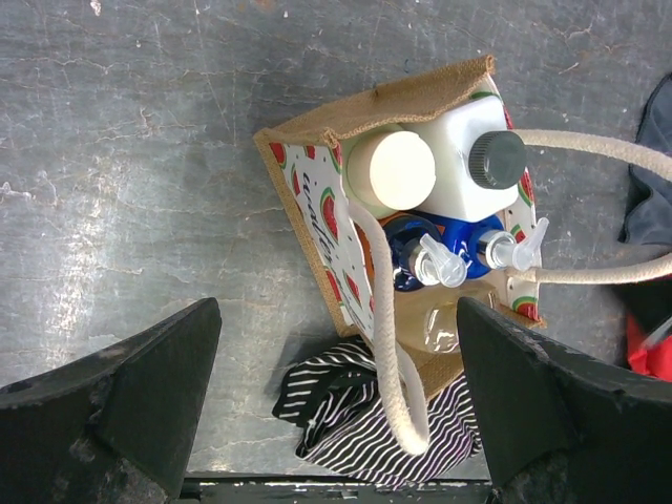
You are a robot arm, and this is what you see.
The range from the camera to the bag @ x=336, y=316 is 42.5 cm.
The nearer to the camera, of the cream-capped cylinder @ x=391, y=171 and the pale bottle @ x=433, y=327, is the cream-capped cylinder.
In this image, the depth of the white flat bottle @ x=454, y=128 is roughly 25.0 cm.
